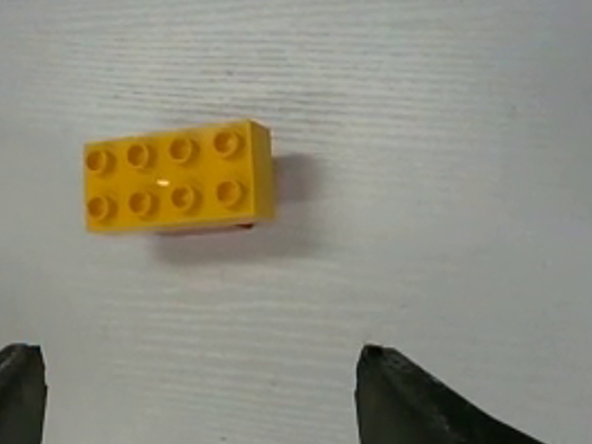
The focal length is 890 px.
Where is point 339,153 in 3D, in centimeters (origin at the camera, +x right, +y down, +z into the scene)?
(1.4, -2.4, 31.4)

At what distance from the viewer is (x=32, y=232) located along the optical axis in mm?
351

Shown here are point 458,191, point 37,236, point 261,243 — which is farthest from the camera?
point 37,236

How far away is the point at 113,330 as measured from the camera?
33.5 centimetres

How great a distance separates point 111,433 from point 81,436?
1.3 cm

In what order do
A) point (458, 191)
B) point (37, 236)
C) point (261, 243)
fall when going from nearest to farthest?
point (458, 191)
point (261, 243)
point (37, 236)

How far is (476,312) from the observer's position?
11.58 inches

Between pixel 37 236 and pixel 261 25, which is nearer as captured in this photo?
pixel 261 25

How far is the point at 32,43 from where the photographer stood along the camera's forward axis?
0.360 meters

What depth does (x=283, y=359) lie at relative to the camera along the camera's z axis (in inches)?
12.31

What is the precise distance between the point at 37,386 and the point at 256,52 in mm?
206

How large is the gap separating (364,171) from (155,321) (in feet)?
0.314

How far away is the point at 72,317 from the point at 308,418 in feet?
0.336

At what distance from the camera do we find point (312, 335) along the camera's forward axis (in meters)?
0.310

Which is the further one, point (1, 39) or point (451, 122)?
point (1, 39)

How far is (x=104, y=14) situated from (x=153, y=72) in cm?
3.5

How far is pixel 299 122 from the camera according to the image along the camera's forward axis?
320 millimetres

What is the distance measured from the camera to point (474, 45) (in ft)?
0.995

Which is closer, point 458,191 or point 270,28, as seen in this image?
point 458,191

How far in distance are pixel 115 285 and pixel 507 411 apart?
5.87 inches

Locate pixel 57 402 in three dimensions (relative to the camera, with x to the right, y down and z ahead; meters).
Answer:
(-0.095, 0.071, 0.340)

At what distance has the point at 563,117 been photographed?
0.959 ft

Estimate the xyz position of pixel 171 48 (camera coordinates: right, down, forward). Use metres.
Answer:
(-0.048, -0.067, 0.339)
